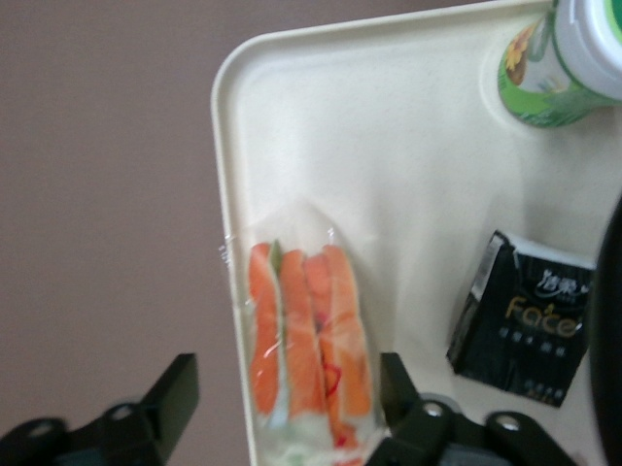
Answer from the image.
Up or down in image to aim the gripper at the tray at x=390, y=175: Up.
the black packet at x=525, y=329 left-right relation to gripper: Right.
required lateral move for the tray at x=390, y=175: Right.
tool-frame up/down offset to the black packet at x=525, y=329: Up by 0.007 meters.
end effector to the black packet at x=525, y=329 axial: 0.017 meters.
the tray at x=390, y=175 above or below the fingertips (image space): Above.
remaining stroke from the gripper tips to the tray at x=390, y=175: 0.055 meters.
